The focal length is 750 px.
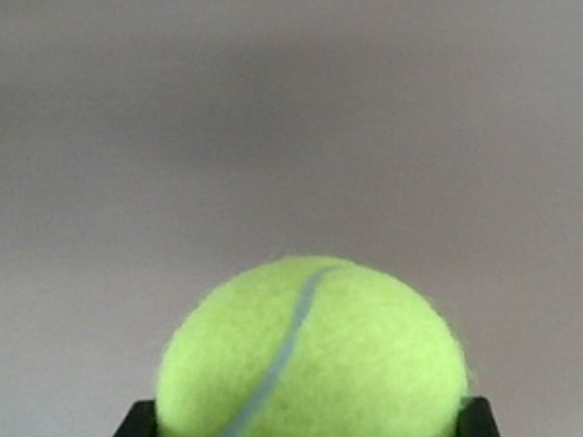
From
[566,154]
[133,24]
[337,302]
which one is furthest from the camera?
[133,24]

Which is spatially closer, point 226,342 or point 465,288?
point 226,342

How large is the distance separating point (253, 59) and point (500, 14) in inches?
5.10

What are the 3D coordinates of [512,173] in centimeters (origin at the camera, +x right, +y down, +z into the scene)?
(11.7, -2.4, 39.0)

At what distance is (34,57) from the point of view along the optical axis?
1.411ft

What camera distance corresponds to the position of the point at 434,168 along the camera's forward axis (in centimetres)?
40.1

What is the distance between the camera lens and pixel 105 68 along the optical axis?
1.386ft

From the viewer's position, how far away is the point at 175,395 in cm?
14.2

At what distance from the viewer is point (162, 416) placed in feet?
0.48

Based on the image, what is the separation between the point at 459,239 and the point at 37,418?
36.7 cm

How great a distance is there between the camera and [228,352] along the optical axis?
13.7 centimetres

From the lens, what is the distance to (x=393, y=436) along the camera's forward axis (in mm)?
127

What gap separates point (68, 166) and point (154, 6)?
12.3cm

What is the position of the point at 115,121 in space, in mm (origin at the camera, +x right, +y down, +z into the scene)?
(-100, -56, 440)

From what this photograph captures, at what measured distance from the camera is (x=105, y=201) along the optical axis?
47.3 cm

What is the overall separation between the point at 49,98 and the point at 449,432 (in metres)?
0.37

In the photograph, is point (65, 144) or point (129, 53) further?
point (65, 144)
